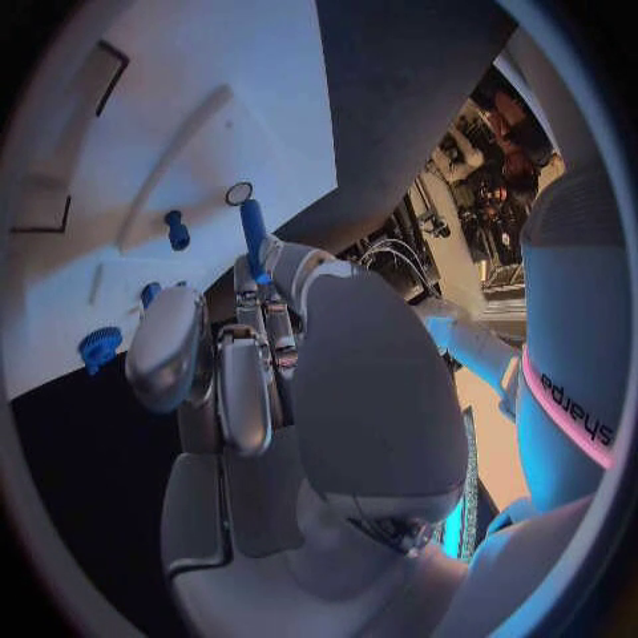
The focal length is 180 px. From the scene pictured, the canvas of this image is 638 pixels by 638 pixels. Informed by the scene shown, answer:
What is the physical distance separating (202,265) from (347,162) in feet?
0.601

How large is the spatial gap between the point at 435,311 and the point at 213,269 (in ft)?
1.603

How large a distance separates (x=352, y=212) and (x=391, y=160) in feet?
0.401

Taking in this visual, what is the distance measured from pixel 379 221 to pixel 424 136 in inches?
12.98

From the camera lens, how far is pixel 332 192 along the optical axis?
0.210 meters

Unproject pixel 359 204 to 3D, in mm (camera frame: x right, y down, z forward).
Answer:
(80, -165, 295)

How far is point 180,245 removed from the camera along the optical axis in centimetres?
9.2

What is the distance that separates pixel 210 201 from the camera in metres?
0.105

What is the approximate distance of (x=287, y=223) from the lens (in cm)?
22.3

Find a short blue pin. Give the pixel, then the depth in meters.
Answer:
(174,230), 0.088 meters

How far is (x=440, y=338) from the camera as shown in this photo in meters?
0.402

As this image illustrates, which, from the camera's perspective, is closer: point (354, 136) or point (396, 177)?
point (354, 136)

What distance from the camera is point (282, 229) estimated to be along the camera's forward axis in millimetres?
228

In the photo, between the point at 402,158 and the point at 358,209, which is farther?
the point at 358,209

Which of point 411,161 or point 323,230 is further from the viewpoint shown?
point 323,230

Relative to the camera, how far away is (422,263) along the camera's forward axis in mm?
517

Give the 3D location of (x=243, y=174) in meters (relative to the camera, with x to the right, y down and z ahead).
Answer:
(-0.050, -0.080, 0.104)

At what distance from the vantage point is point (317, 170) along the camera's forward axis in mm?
151

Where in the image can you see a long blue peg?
[254,238]
